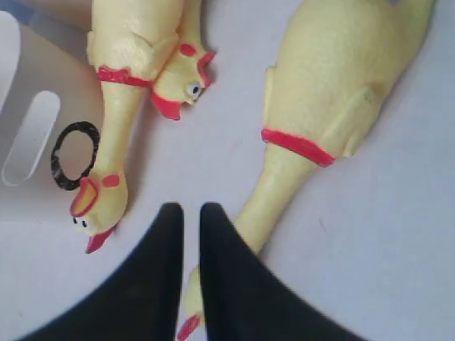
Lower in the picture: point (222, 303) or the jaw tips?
point (222, 303)
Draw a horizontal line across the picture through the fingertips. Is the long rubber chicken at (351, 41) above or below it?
above
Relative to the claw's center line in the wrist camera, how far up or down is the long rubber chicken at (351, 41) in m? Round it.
0.03 m up
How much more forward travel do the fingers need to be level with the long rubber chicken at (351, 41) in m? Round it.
about 0.16 m
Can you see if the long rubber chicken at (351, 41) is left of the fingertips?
nope
